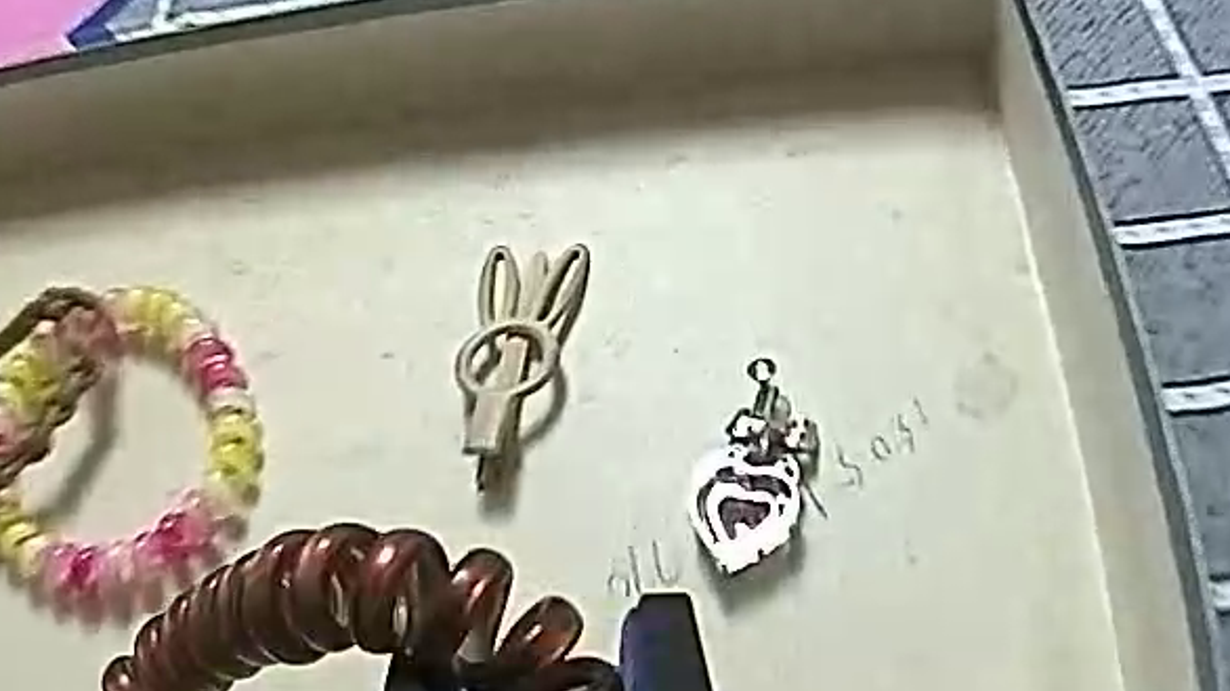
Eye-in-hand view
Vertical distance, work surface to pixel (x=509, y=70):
1.7 cm
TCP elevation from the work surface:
7.7 cm
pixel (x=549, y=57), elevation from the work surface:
1.9 cm
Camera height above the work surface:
20.0 cm
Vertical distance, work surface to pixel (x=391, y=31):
2.9 cm
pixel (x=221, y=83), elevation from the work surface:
2.3 cm
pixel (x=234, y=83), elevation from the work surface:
2.3 cm
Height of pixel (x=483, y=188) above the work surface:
0.0 cm
